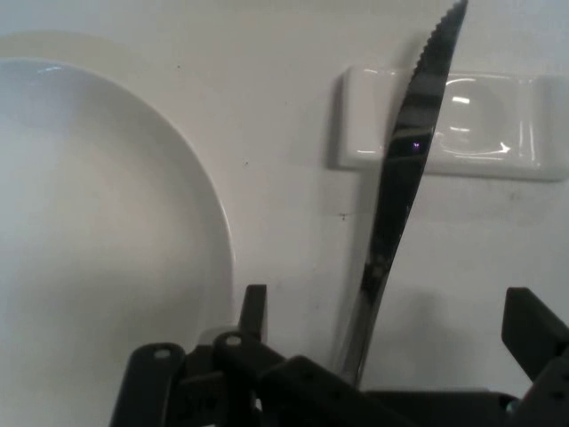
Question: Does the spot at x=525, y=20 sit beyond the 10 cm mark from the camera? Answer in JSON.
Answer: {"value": true}

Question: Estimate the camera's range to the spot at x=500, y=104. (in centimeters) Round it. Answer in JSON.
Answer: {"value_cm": 22}

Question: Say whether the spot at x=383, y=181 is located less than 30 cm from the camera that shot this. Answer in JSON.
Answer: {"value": true}

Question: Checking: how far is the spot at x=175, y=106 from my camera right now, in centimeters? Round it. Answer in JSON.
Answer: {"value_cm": 23}

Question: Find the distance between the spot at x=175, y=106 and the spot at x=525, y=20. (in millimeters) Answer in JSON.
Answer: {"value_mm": 153}

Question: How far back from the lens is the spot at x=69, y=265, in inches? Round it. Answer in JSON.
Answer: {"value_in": 9}

